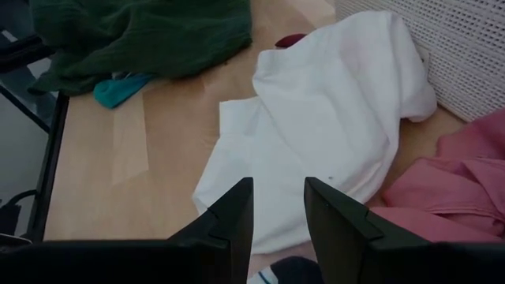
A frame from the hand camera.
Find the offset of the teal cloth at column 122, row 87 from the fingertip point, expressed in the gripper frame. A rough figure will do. It's 20 cm left, 0 cm up and 27 cm forward.
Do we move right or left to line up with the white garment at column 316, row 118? Hmm, right.
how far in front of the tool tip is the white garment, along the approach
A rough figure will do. 11 cm ahead.
